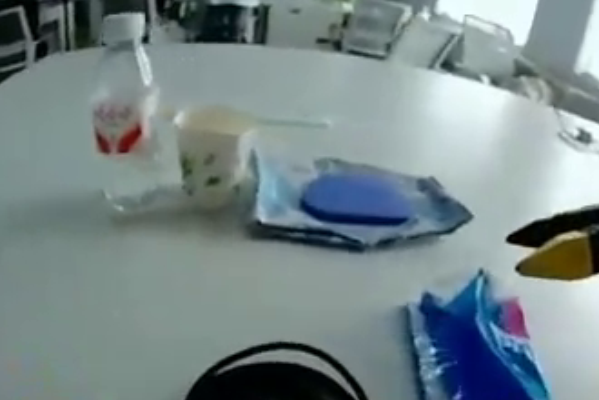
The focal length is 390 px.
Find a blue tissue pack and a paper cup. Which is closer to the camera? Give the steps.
Blue tissue pack: pixel (432, 215), depth ~ 37.5 cm
Paper cup: pixel (215, 137), depth ~ 29.1 cm
Compare the depths: 29.1 < 37.5
Answer: paper cup
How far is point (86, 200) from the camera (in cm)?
33.9
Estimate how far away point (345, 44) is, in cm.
284.4
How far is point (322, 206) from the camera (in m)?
0.352
